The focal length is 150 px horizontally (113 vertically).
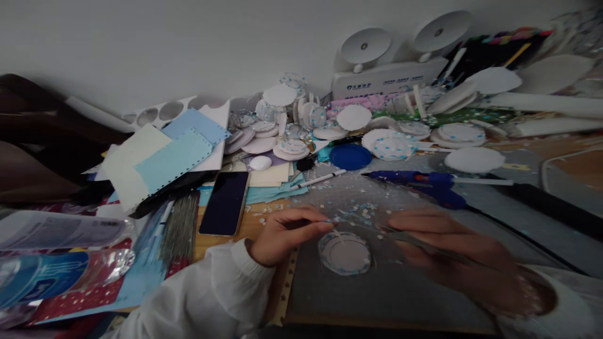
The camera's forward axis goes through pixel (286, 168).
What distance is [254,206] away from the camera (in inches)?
11.60

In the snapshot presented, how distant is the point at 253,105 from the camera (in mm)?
428

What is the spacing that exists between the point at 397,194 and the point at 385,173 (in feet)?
0.20

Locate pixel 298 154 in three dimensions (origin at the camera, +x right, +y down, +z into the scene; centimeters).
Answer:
(2.5, -4.0, 31.6)

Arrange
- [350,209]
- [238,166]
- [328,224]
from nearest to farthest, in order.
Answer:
[328,224], [350,209], [238,166]

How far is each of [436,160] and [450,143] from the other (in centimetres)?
5.4

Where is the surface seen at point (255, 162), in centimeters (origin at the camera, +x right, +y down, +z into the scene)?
(-6.6, -2.0, 33.1)

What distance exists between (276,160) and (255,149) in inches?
2.28

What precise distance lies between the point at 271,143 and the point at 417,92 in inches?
11.77

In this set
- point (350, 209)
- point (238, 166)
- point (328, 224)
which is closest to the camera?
point (328, 224)

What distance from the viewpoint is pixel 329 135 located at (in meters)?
0.35

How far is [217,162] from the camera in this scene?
30.8 cm

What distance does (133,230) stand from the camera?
0.986 ft

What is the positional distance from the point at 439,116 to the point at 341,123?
0.21 meters

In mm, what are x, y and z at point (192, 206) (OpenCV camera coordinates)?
(-199, 105, 318)

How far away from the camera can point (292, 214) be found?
0.19m

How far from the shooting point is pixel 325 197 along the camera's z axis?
0.28 metres

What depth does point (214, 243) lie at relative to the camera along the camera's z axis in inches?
10.41

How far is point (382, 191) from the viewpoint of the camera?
0.27 metres

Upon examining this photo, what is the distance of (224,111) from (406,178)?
40.4cm

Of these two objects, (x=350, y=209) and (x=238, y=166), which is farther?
(x=238, y=166)

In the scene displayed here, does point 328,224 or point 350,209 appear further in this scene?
point 350,209
